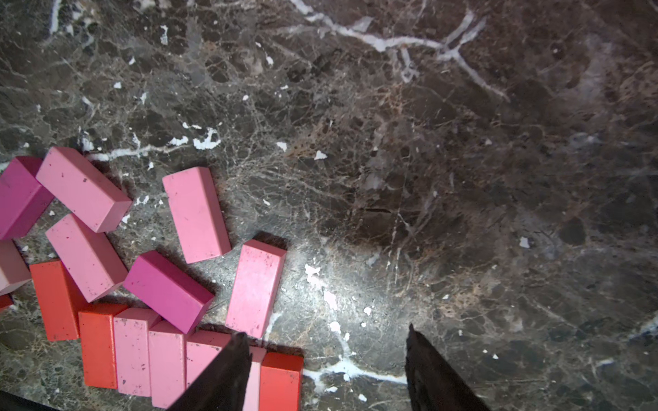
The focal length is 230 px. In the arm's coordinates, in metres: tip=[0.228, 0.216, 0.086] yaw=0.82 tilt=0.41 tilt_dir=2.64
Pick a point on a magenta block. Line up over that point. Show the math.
Magenta block: at (156, 281)
Where the gripper would land: (339, 276)
Offset right in the image ~ -0.135 m
Offset up in the image ~ -0.004 m
Image right, in the arm's axes = (cos(yaw), sin(yaw)) = (cos(0.82), sin(0.82)) = (0.682, 0.731)
Image up, in the arm's axes = (-sin(yaw), cos(yaw)) = (-0.731, 0.682)
Move = offset right * image right + offset up * image up = -0.135 * (0.682, 0.731) + (-0.004) * (-0.731, 0.682) = (-0.089, -0.101) m
New position = tip + move = (0.228, 0.216) + (-0.089, -0.101) = (0.139, 0.115) m
Length of the move = sqrt((-0.089)**2 + (-0.101)**2) = 0.135 m
Lined up to begin with (within 0.02 m)? 0.135 >= 0.02, so no
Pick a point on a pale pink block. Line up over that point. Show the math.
Pale pink block: at (90, 259)
Where the gripper would land: (339, 276)
Offset right in the image ~ -0.188 m
Offset up in the image ~ 0.011 m
Image right, in the arm's axes = (cos(yaw), sin(yaw)) = (cos(0.82), sin(0.82)) = (0.682, 0.731)
Image up, in the arm's axes = (-sin(yaw), cos(yaw)) = (-0.731, 0.682)
Move = offset right * image right + offset up * image up = -0.188 * (0.682, 0.731) + 0.011 * (-0.731, 0.682) = (-0.136, -0.130) m
New position = tip + move = (0.228, 0.216) + (-0.136, -0.130) = (0.092, 0.086) m
Length of the move = sqrt((-0.136)**2 + (-0.130)**2) = 0.188 m
Lined up to begin with (within 0.02 m)? 0.188 >= 0.02, so no
